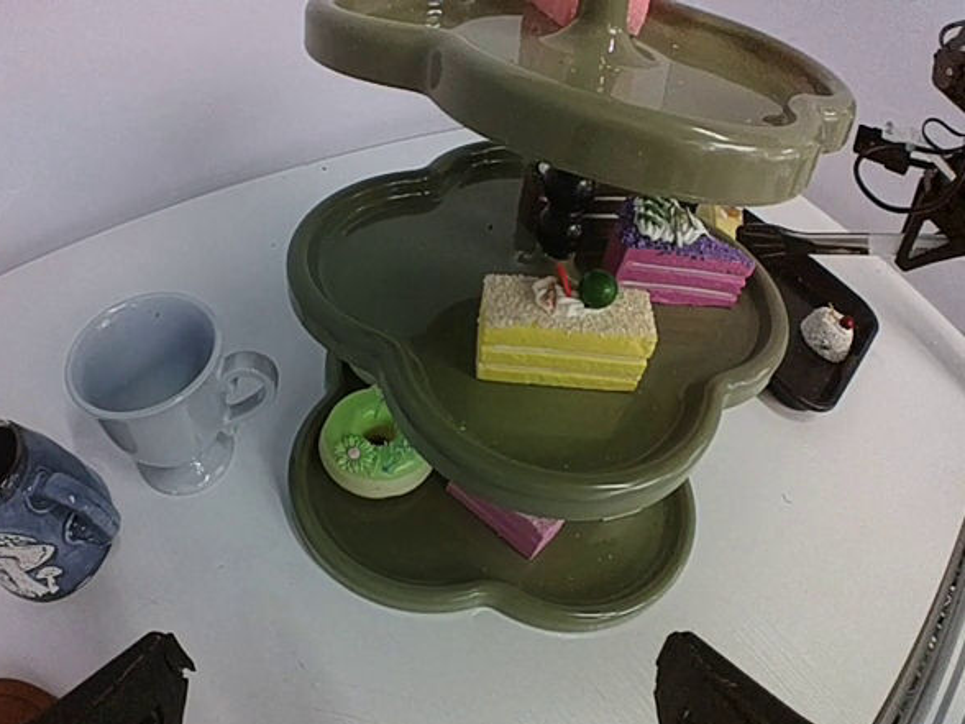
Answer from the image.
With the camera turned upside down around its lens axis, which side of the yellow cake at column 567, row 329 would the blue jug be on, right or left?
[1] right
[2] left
1
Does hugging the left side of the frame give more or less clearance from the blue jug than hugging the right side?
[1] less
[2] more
1
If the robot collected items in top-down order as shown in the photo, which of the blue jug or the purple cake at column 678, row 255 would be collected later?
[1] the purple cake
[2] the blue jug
2
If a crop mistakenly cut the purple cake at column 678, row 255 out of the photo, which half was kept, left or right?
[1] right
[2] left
2
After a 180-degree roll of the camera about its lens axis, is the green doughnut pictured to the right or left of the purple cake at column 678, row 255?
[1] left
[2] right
2
